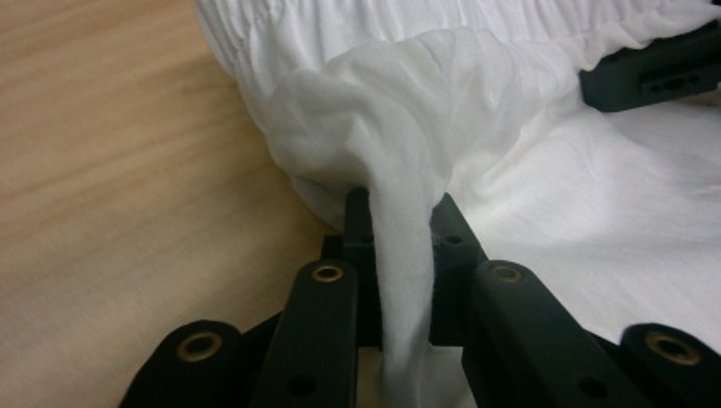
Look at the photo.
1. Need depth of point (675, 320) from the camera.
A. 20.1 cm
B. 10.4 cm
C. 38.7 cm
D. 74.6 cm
B
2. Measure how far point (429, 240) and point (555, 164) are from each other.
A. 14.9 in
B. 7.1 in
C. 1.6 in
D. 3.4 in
D
